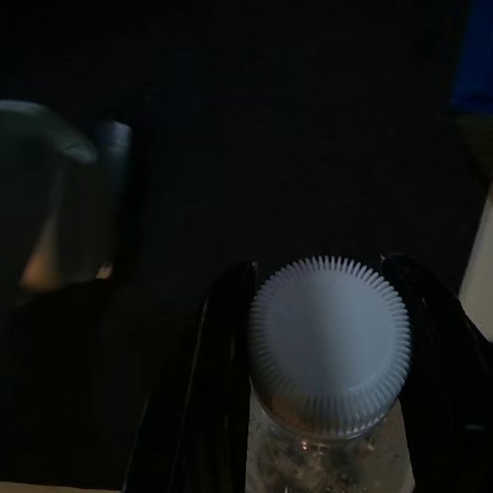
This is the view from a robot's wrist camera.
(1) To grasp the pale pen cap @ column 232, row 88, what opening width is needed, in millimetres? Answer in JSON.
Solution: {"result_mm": null}
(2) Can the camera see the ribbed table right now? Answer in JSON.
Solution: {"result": false}
